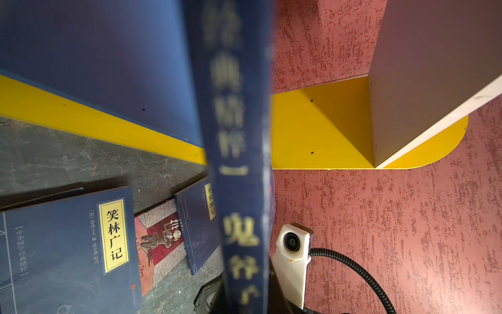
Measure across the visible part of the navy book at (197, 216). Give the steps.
Real size ≈ 18.5 cm
Edge pixels: (191, 185), (206, 260)
Apparent size = √((206 - 191)² + (260 - 185)²) = 76 px
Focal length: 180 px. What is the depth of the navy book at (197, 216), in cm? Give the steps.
Depth = focal length × real size / apparent size = 180 × 18.5 / 76 = 43.8 cm
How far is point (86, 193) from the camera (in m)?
0.241
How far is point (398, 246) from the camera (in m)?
0.635
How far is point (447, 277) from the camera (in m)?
0.572
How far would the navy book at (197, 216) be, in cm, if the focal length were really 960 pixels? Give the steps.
Depth = focal length × real size / apparent size = 960 × 18.5 / 76 = 233.7 cm
